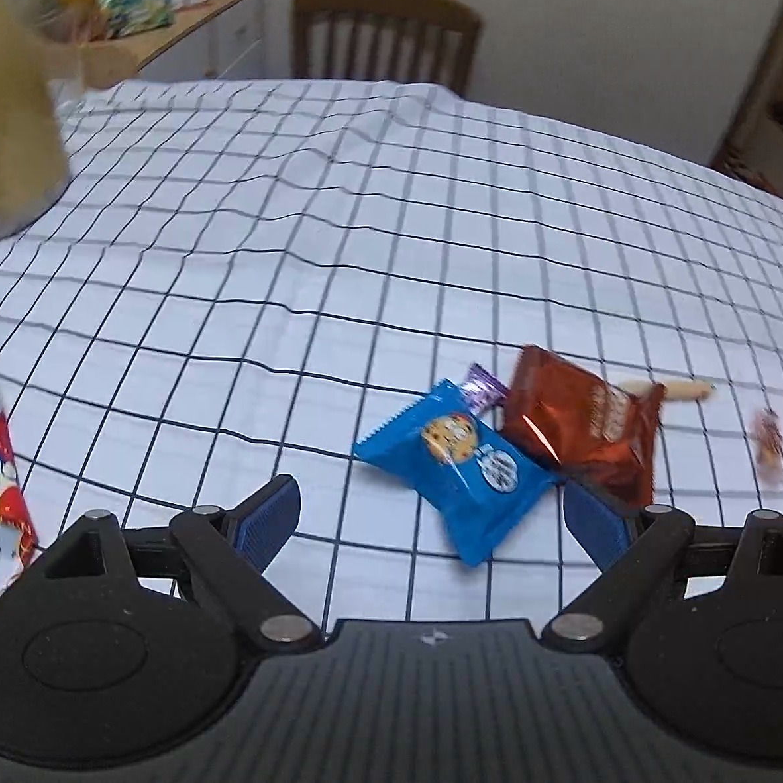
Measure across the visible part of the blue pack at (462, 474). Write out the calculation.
Physical size ~ 7.7 cm
Opposite edges: (399, 413), (514, 524)
Size in pixels = sqrt((514 - 399)**2 + (524 - 413)**2) = 160 px
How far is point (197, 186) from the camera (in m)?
0.367
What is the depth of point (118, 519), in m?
0.205
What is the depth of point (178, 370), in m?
0.262
